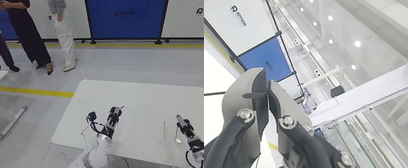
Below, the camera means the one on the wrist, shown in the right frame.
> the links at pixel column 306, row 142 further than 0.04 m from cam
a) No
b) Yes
b
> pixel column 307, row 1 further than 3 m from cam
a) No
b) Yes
b
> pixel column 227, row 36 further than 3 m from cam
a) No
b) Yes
a
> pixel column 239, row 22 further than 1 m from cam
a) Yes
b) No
a
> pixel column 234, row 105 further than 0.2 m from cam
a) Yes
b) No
b
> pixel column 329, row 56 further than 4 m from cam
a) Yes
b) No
a
